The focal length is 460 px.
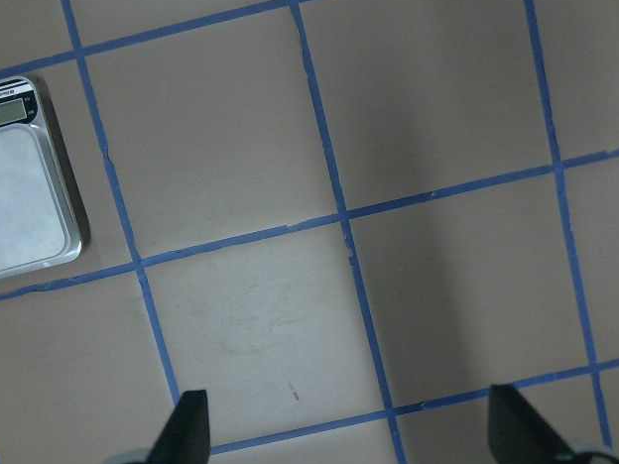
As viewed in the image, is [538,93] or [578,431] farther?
[578,431]

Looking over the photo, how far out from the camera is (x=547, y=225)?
1.681 feet

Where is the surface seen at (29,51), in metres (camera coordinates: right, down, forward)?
(-0.307, -0.198, 0.501)

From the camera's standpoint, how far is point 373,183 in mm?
511

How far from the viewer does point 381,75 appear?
1.634 ft

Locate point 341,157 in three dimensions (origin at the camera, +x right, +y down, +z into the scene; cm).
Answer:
(3.6, -8.3, 50.8)

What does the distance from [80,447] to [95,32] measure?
48.2cm

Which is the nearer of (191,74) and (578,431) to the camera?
(191,74)

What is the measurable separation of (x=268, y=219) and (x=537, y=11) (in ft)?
1.196

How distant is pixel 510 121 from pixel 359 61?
0.176 metres

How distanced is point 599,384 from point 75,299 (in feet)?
2.014

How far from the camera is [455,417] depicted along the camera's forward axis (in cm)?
53.8

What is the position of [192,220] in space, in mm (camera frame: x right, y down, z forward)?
(-131, -13, 519)

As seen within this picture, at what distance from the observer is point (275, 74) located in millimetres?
500

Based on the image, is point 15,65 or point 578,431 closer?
point 15,65

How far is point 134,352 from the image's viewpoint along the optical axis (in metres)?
0.537

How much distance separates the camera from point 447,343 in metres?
0.529

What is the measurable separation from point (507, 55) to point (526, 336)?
314mm

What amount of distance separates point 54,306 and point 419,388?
1.423 ft

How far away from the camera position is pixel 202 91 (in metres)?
0.503

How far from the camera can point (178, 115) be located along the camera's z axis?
0.506 meters
